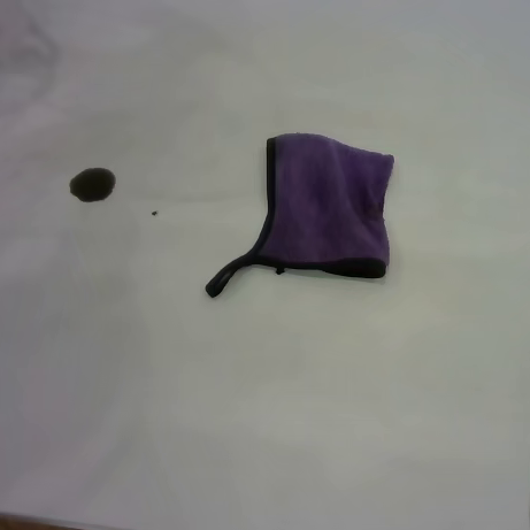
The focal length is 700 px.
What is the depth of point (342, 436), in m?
0.48
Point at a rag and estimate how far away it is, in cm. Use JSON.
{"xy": [329, 207], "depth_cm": 56.9}
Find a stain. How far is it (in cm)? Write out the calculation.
Location: (92, 185)
Endpoints: (69, 185), (115, 185)
Apparent size = 115 − 69 = 46 px
Physical size ≈ 3.7 cm
Depth = focal length × physical size ÷ apparent size = 700 × 3.7 ÷ 46 = 56.3 cm
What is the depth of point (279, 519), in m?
0.45
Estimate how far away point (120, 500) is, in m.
0.45
